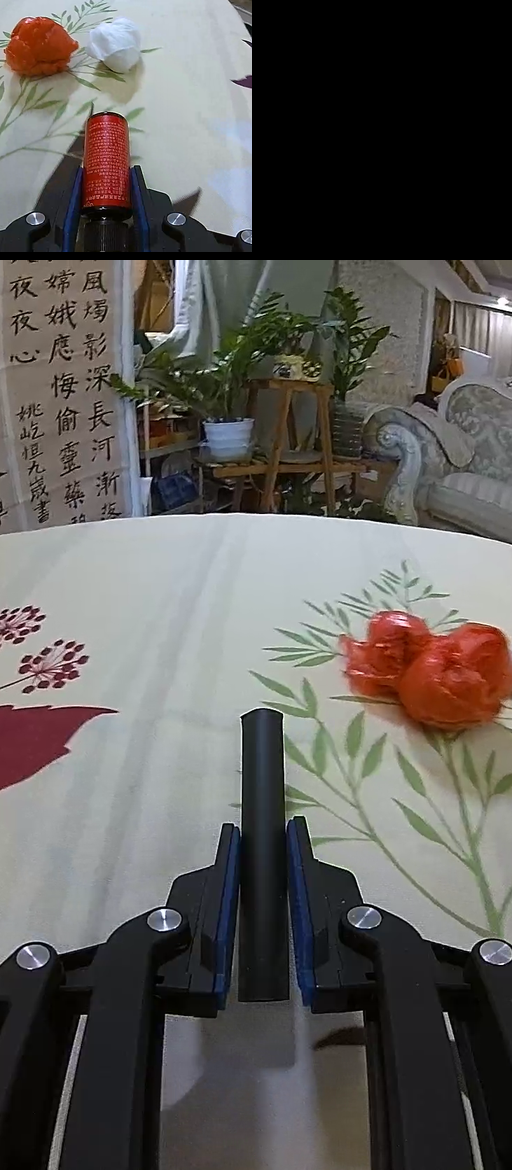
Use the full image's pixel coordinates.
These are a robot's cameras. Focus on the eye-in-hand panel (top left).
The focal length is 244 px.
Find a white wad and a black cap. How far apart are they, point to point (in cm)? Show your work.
White wad: pixel (117, 44), depth ≈ 16.9 cm
Black cap: pixel (106, 237), depth ≈ 9.4 cm
Offset across the image ≈ 10.2 cm
Depth offset = 16.9 - 9.4 = 7.5 cm
Straight-line distance = sqrt(offset across the image^2 + depth offset^2) = sqrt(10.2^2 + 7.5^2) = 12.7 cm
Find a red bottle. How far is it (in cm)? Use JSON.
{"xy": [107, 163], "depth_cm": 11.0}
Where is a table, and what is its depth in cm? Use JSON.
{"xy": [186, 25], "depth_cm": 24.4}
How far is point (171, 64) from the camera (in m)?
0.20
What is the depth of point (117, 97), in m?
0.17
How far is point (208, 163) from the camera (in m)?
0.14
